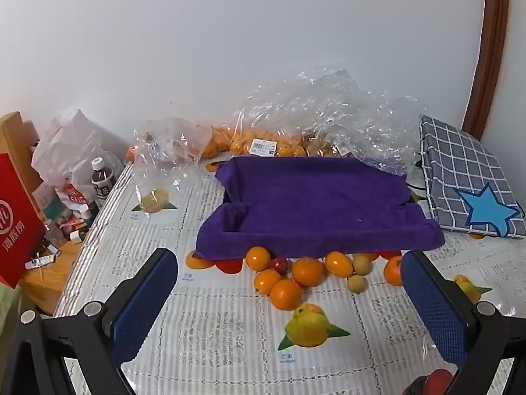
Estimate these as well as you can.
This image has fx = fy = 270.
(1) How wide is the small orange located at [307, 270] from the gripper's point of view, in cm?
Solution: 4.4 cm
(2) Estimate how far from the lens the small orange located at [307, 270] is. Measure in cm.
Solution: 33.2 cm
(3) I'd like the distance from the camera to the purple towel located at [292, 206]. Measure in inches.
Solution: 18.5 in
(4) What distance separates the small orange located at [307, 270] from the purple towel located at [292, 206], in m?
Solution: 0.154 m
